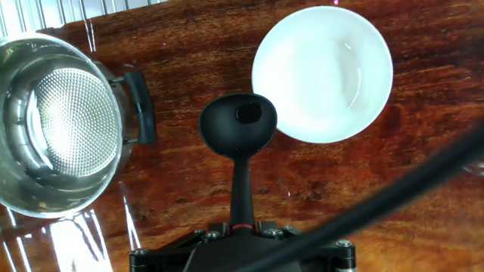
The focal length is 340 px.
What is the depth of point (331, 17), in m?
0.47
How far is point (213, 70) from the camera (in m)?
0.57
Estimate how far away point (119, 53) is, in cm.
59.0
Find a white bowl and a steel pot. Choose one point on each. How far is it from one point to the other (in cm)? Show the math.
White bowl: at (323, 67), depth ≈ 53.8 cm
Steel pot: at (68, 139), depth ≈ 60.8 cm
Gap across the image ≈ 45.1 cm
Depth gap = 60.8 − 53.8 = 7.0 cm
Total distance = √(gap across the image² + depth gap²) = √(45.1² + 7.0²) = 45.6 cm
